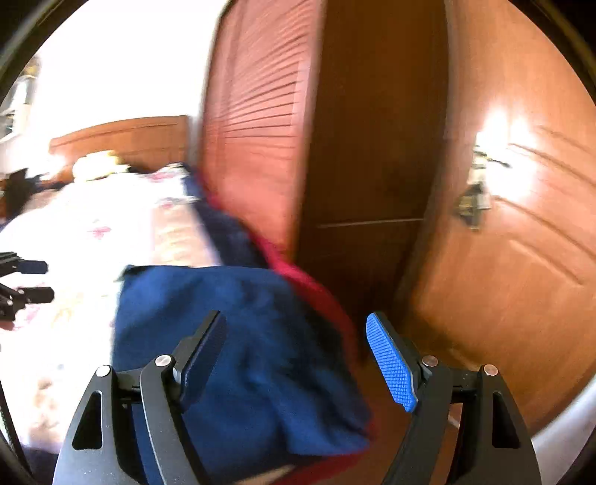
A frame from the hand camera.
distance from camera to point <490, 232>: 19.3 in
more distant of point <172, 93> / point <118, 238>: point <172, 93>
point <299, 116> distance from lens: 15.9 in
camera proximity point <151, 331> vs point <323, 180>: point <151, 331>
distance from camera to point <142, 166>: 58.6 in
